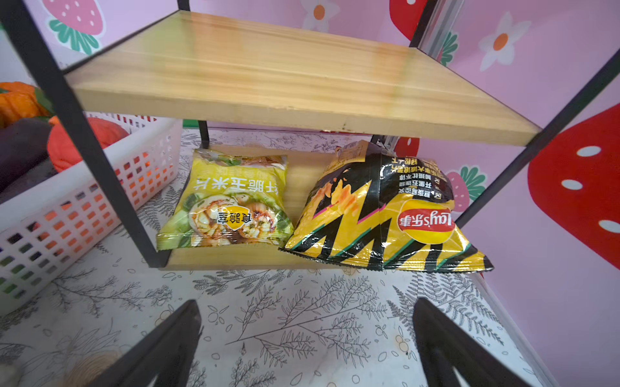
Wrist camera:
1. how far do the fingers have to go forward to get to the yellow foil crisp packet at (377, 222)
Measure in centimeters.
10.8 cm
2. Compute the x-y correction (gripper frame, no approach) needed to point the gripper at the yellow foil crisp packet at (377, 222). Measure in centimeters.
7.0 cm to the right and 3.2 cm down
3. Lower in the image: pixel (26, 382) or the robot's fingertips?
pixel (26, 382)
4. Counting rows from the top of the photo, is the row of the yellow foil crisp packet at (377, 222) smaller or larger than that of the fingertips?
smaller
